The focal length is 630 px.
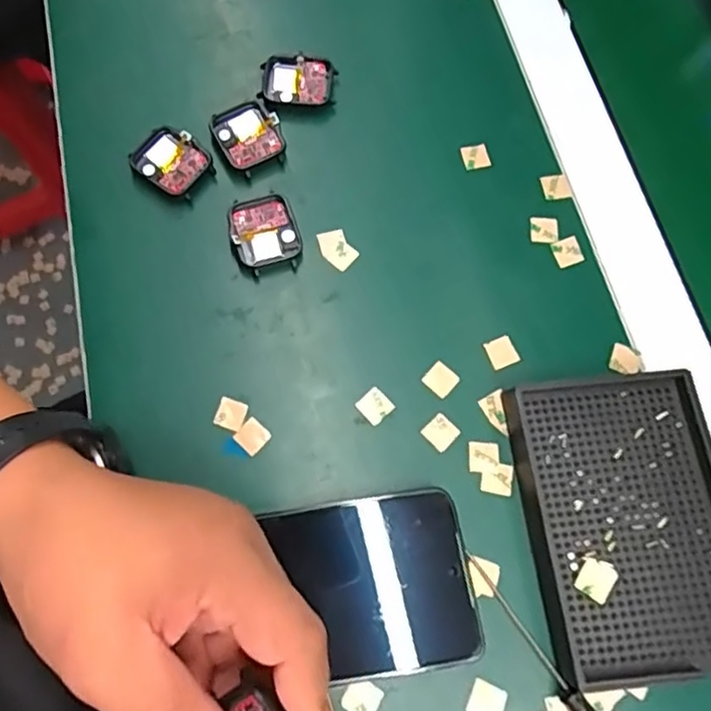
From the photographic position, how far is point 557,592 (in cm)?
32.4

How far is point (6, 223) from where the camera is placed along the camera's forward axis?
3.192 ft

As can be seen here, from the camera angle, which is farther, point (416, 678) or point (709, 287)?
point (709, 287)

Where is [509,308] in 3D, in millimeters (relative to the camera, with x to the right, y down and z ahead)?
(85, -28, 366)

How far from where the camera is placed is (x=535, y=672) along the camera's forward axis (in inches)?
12.74

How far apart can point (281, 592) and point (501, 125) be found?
30.7cm

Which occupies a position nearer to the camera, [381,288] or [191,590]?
[191,590]

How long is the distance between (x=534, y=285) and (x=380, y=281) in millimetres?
88

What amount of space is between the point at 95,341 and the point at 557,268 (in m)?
0.268

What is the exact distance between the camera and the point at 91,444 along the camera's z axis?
0.936 feet

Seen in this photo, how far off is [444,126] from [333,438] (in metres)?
0.206

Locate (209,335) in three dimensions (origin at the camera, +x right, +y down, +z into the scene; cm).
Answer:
(-8.3, -1.1, 34.8)

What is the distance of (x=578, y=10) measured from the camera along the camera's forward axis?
0.427m

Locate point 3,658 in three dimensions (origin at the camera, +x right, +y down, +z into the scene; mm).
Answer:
(-143, 122, 252)

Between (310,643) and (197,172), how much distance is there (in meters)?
0.262

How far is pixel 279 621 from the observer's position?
220 millimetres

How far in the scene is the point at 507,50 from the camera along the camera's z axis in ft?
1.342

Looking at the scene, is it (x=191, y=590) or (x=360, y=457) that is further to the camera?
(x=360, y=457)

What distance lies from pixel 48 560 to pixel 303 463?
14.3 centimetres

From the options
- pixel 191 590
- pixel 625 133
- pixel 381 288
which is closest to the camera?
pixel 191 590

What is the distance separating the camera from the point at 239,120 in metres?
0.369

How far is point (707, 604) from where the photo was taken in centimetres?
32.7

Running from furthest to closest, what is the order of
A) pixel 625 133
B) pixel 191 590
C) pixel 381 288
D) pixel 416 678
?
1. pixel 625 133
2. pixel 381 288
3. pixel 416 678
4. pixel 191 590
